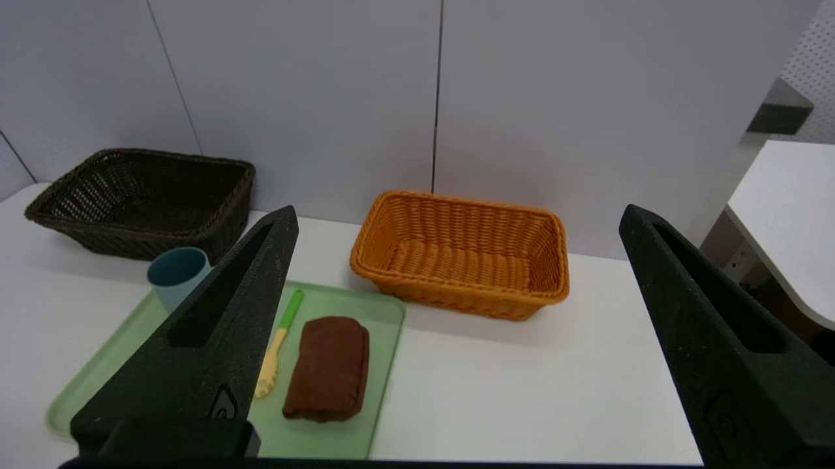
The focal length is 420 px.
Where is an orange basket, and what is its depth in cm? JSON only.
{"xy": [460, 253], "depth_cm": 69.6}
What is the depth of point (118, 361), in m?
0.539
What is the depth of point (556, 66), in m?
0.521
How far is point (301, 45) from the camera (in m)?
0.563
